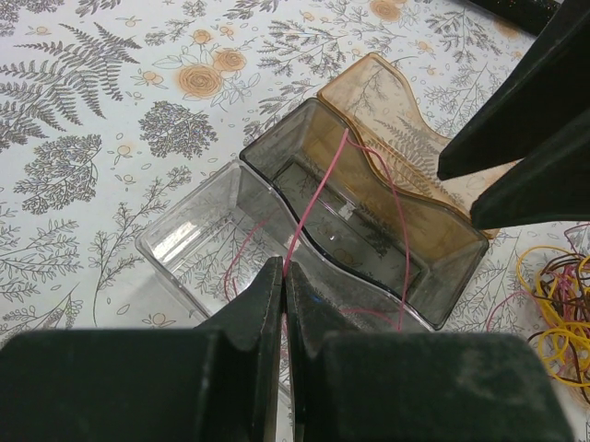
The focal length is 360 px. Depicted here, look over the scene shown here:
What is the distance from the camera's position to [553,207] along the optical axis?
13.0 cm

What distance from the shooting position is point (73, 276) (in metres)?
0.235

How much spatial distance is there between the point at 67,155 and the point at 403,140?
0.957 feet

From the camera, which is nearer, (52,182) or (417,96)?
(52,182)

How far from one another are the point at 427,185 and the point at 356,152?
0.104m

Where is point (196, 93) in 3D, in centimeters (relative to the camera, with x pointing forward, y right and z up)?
(32.0, -8.1, 11.6)

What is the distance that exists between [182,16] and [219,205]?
22.2cm

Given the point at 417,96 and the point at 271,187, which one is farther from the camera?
the point at 417,96

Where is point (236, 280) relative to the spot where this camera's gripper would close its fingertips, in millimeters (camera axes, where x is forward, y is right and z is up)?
(109, -35, -22)

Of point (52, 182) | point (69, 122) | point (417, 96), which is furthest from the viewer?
point (417, 96)

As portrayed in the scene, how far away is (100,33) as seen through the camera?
1.061 feet

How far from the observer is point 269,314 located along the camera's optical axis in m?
0.087

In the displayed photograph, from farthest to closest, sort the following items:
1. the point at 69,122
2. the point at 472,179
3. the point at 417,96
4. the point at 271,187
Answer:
the point at 417,96 > the point at 472,179 > the point at 69,122 > the point at 271,187

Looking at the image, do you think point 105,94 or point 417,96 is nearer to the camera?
point 105,94

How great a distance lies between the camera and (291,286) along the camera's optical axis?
0.354 ft

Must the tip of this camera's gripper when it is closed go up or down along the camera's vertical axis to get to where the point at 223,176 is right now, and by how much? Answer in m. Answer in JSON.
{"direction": "up", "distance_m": 0.047}

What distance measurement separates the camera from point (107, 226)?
0.833ft

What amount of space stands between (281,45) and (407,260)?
0.814ft

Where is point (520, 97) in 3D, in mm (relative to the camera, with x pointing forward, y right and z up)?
(136, 88, 48)

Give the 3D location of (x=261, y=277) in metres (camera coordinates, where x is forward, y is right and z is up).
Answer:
(0.117, -0.009, -0.017)

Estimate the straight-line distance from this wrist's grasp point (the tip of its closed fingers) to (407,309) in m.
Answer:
0.096

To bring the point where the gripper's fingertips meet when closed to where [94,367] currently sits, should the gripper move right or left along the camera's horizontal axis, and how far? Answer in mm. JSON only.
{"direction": "left", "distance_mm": 16}

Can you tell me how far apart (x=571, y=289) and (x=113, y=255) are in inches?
13.77

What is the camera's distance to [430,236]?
27.9 cm

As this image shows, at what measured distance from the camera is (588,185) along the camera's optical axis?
0.123 m

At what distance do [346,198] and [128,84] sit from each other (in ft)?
0.691

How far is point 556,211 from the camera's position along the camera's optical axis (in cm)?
13.1
